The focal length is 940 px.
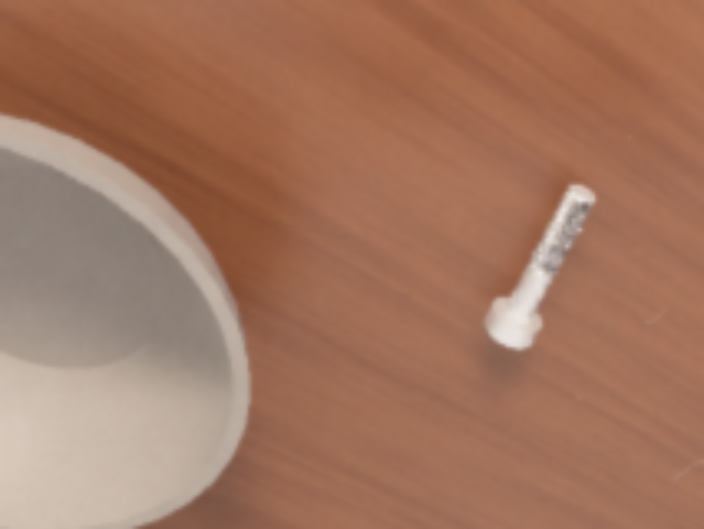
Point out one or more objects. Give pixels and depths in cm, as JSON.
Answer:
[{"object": "bolt", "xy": [556, 236], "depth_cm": 18.3}]

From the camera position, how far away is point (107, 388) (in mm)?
220

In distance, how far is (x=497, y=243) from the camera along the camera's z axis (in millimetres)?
195

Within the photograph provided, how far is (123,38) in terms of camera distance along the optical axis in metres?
0.182

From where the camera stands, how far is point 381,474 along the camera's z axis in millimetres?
234

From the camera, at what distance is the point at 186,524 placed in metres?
0.252

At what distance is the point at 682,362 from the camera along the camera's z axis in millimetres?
205
